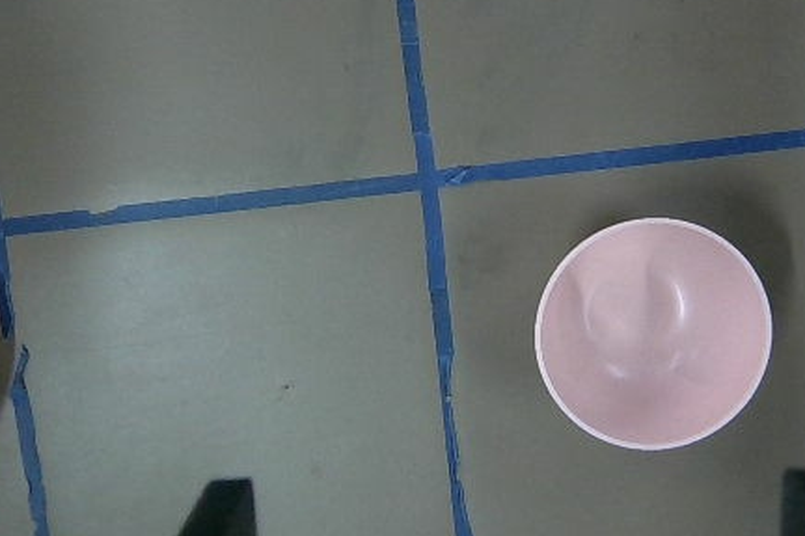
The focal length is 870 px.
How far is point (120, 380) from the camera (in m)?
0.494
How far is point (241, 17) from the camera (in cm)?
47.3
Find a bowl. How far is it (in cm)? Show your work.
Pixel: (654, 319)
Endpoints: (535, 334), (770, 334)
Size in the image = 770 − 535 = 235 px
Actual size ≈ 12.1 cm
Distance = focal length × actual size / size in the image = 870 × 12.1 / 235 = 44.8 cm
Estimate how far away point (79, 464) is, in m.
0.499
